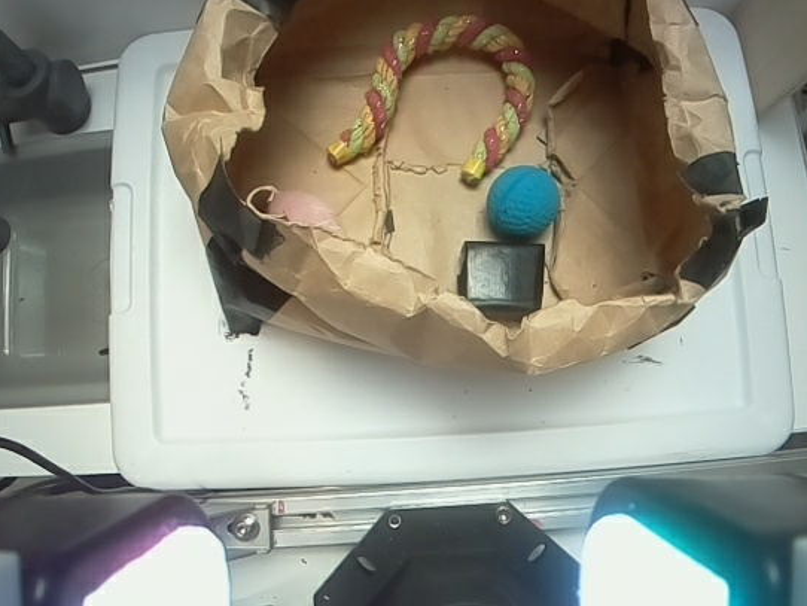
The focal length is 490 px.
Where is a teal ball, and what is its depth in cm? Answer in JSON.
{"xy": [524, 194], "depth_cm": 25.8}
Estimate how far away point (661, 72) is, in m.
0.196
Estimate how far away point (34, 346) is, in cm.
29.0
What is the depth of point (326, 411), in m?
0.281
